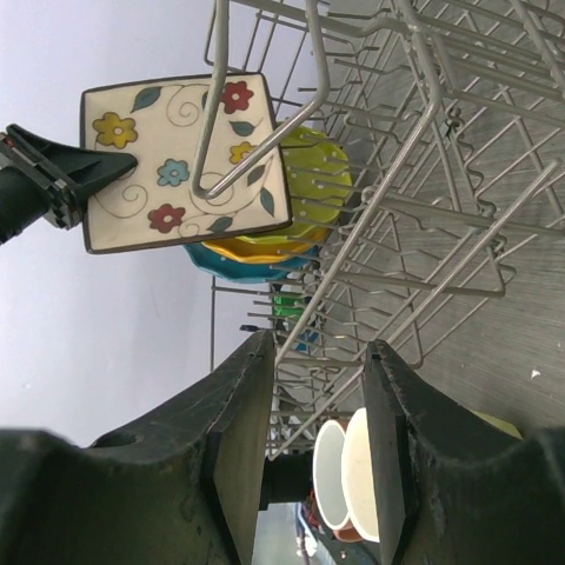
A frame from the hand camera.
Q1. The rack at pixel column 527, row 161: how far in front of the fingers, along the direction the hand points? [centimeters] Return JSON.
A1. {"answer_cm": 23.0}

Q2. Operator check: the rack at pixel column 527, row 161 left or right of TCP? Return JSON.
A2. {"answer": "right"}

